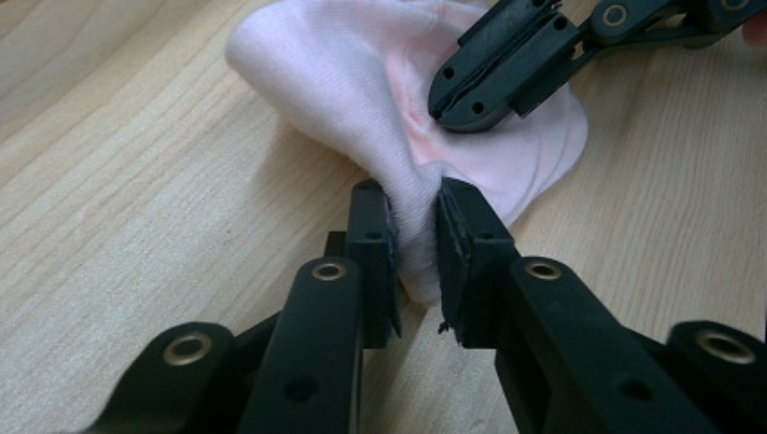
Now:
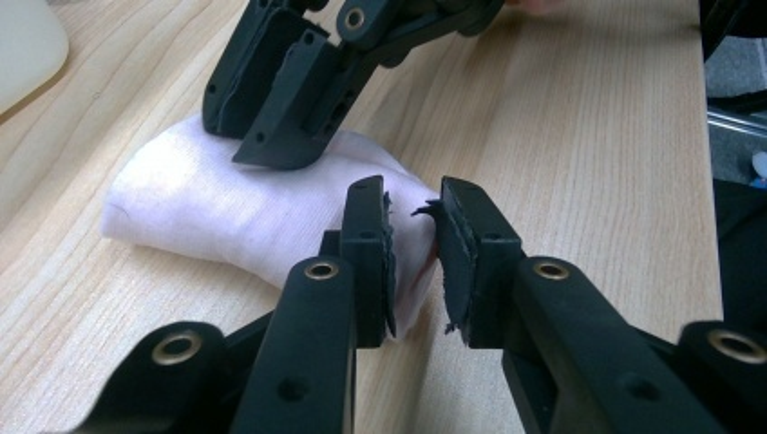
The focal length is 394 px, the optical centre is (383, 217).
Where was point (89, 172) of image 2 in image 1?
[187, 37]
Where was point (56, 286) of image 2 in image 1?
[148, 140]
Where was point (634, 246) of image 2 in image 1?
[697, 243]
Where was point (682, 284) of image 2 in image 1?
[735, 286]
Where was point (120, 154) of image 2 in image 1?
[220, 27]
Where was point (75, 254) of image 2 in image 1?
[168, 113]
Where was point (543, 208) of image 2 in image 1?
[623, 189]
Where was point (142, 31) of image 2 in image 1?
out of view
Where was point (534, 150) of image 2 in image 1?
[620, 135]
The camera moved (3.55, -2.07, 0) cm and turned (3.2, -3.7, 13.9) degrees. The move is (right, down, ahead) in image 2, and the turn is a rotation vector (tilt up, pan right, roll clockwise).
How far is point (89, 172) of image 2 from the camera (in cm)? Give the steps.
Match in image 1: (187, 37)
Lens distortion: small
Corrected for the turn = (187, 37) rotated by (-3.2, 3.7, -13.9) degrees = (189, 114)
Parallax in x = 189 - 89 = 100 px
Pixels from centre = 189 - 383 = -194 px
Depth = (focal length × move right - pixels from centre × move ahead) / parallax = (394 × 3.55 - (-194) × 0) / 100 = (1398.7 - 0) / 100 = 1398.7 / 100 = 14.0 cm
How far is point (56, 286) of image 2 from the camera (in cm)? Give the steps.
Match in image 1: (148, 140)
Lens distortion: small
Corrected for the turn = (148, 140) rotated by (-3.2, 3.7, -13.9) degrees = (174, 218)
Parallax in x = 174 - 56 = 118 px
Pixels from centre = 174 - 383 = -209 px
Depth = (focal length × move right - pixels from centre × move ahead) / parallax = (394 × 3.55 - (-209) × 0) / 118 = (1398.7 - 0) / 118 = 1398.7 / 118 = 11.9 cm
